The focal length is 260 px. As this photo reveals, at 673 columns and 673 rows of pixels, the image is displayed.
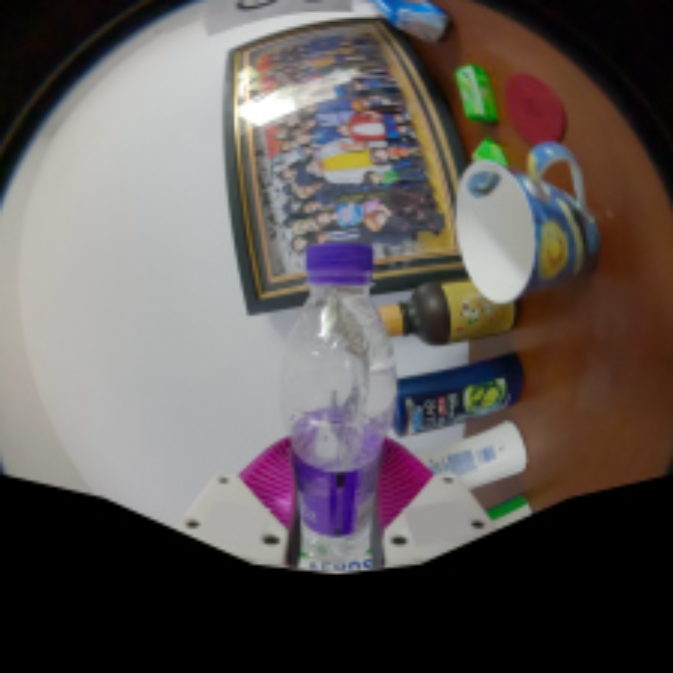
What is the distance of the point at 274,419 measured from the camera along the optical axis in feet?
1.556

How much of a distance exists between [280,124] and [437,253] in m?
0.307

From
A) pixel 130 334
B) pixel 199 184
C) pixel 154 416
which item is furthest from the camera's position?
pixel 154 416

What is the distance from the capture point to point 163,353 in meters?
0.450

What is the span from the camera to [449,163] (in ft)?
0.889

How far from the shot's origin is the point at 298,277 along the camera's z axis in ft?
1.161

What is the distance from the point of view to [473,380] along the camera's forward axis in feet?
0.867

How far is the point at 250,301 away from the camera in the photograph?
14.12 inches

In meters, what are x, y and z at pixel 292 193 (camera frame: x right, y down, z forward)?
(-0.064, -0.200, 0.330)

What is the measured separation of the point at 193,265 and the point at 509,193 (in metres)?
0.467

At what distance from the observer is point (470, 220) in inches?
6.51

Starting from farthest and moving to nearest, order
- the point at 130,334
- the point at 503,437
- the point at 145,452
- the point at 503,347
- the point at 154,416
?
1. the point at 145,452
2. the point at 154,416
3. the point at 130,334
4. the point at 503,347
5. the point at 503,437

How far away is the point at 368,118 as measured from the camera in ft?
0.895

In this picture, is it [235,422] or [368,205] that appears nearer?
[368,205]

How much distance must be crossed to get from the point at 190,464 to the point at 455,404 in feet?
1.992

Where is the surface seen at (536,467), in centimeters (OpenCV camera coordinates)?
(24.3, 16.2, 21.6)

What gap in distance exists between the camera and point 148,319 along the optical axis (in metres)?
0.434

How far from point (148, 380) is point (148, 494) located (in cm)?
50.5

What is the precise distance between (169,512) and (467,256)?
103.8 cm

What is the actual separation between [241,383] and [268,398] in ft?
0.189

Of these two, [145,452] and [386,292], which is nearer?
[386,292]

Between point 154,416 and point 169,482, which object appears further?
point 169,482

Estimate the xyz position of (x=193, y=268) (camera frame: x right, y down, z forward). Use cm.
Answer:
(-25.9, -11.8, 40.9)
